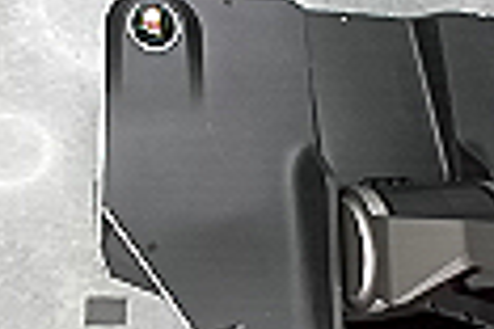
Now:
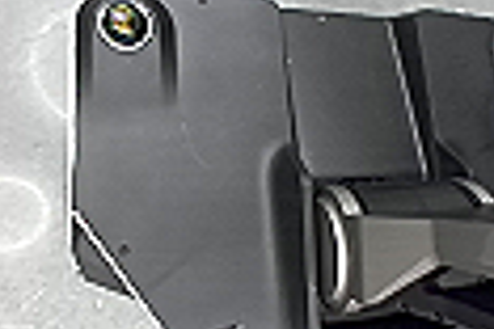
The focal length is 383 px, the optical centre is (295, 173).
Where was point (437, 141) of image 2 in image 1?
[458, 141]
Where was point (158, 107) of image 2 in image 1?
[185, 107]
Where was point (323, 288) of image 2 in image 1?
[347, 288]
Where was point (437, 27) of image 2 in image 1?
[458, 28]
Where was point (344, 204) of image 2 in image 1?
[369, 204]
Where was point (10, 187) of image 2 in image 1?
[34, 185]
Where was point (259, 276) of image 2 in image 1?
[284, 274]
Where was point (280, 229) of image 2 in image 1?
[304, 228]
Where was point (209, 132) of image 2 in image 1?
[234, 132]
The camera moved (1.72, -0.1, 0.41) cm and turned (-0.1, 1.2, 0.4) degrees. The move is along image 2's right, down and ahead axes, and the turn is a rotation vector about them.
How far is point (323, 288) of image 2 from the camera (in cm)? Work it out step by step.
In image 1: (347, 288)
Lens distortion: small
Corrected for the turn = (347, 288) rotated by (0.1, -1.2, -0.4) degrees = (340, 287)
Shift in x = 340 − 323 = 17 px
Pixels from centre = 340 − 295 = 45 px
Depth = (focal length × move right − pixels from centre × move ahead) ÷ shift = (383 × 1.72 − 45 × 0.41) ÷ 17 = (658.76 − 18.45) ÷ 17 = 640.31 ÷ 17 = 37.7 cm
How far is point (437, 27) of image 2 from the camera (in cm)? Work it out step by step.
In image 1: (458, 28)
Lens distortion: small
Corrected for the turn = (458, 28) rotated by (0.1, -1.2, -0.4) degrees = (448, 27)
Shift in x = 448 − 437 = 11 px
Pixels from centre = 448 − 295 = 153 px
Depth = (focal length × move right − pixels from centre × move ahead) ÷ shift = (383 × 1.72 − 153 × 0.41) ÷ 11 = (658.76 − 62.73) ÷ 11 = 596.03 ÷ 11 = 54.2 cm
